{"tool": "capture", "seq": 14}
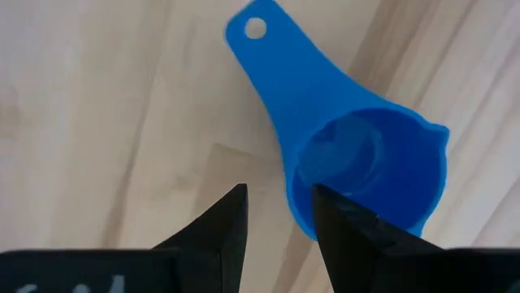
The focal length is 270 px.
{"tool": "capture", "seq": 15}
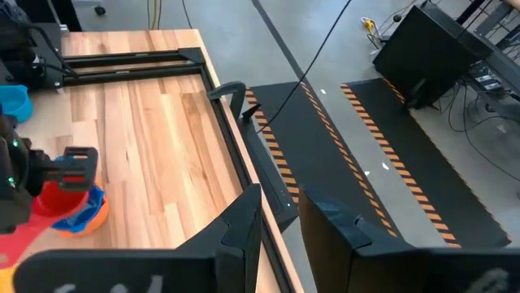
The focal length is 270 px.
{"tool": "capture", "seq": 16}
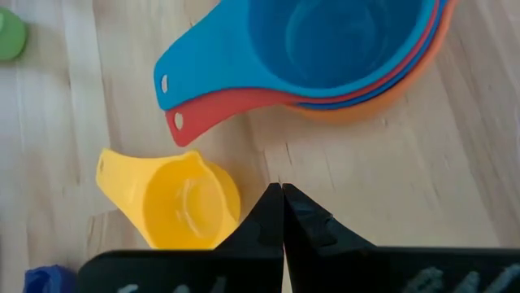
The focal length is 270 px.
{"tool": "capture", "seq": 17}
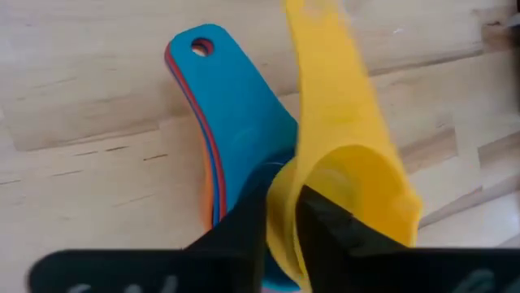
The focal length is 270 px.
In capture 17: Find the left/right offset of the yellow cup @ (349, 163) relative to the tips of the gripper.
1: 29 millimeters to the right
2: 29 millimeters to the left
1
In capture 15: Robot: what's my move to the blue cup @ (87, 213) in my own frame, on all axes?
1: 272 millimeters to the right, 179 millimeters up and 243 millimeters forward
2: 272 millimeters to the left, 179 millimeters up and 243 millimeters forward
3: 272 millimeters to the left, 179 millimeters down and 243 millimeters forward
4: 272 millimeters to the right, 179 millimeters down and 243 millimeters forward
3
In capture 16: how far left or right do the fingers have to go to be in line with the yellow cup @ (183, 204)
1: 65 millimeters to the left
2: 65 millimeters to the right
1
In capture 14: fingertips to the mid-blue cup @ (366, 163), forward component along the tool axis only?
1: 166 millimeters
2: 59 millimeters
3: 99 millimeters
2
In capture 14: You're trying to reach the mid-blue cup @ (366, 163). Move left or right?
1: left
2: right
2
